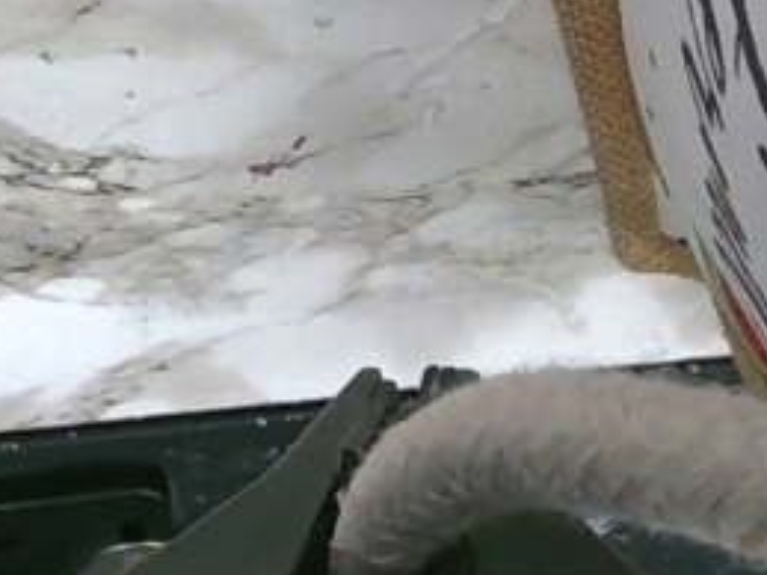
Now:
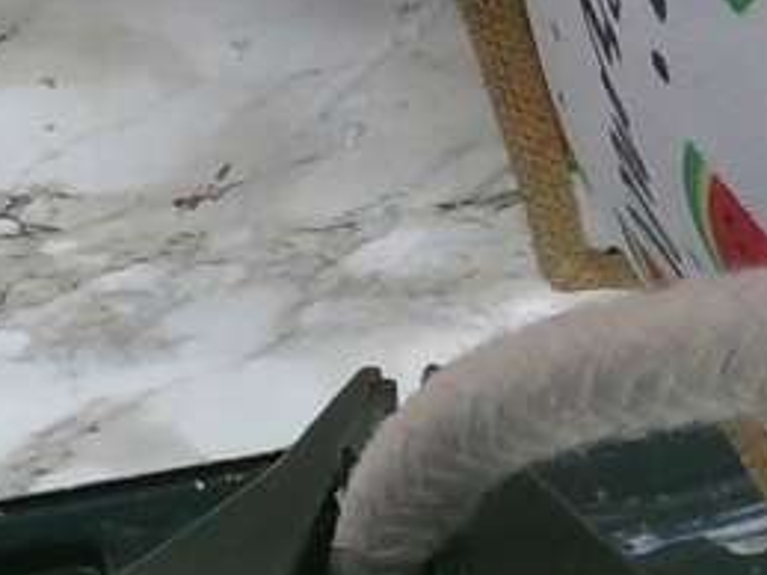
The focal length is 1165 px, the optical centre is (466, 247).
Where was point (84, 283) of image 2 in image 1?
[158, 238]
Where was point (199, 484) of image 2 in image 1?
[261, 421]
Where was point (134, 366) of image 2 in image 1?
[204, 314]
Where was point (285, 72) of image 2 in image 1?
[367, 51]
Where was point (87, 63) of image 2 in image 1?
[169, 36]
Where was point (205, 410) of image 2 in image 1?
[270, 357]
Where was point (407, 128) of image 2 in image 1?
[487, 109]
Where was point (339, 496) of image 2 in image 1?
on the gripper
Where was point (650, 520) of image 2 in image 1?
hidden
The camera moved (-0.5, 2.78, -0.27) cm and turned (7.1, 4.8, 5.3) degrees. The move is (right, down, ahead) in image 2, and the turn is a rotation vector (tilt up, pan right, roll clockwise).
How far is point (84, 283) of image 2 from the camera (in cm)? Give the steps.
In image 1: (158, 238)
Lens distortion: small
With the camera's turn undone = (158, 238) rotated by (-7.1, -4.8, -5.3) degrees = (55, 419)
Parallax in y = 419 - 283 = 136 px
Pixels from centre = 419 - 247 = 172 px
Depth = (focal length * move down - pixels from centre * move ahead) / parallax = (1165 * 2.78 - 172 * (-0.27)) / 136 = (3238.7 - (-46.44)) / 136 = 3285.14 / 136 = 24.2 cm
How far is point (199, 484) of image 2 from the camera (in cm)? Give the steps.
In image 1: (261, 421)
Lens distortion: small
With the camera's turn undone = (261, 421) rotated by (-7.1, -4.8, -5.3) degrees = (176, 601)
Parallax in y = 601 - 484 = 117 px
Pixels from centre = 601 - 247 = 354 px
Depth = (focal length * move down - pixels from centre * move ahead) / parallax = (1165 * 2.78 - 354 * (-0.27)) / 117 = (3238.7 - (-95.58)) / 117 = 3334.28 / 117 = 28.5 cm
